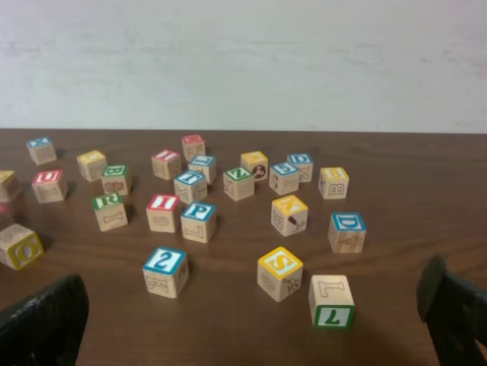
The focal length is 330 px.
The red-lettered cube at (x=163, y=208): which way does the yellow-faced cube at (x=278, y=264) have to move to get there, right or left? Left.
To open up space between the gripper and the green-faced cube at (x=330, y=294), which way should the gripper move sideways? Left.
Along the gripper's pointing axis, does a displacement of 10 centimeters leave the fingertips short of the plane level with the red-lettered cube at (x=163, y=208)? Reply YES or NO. YES.
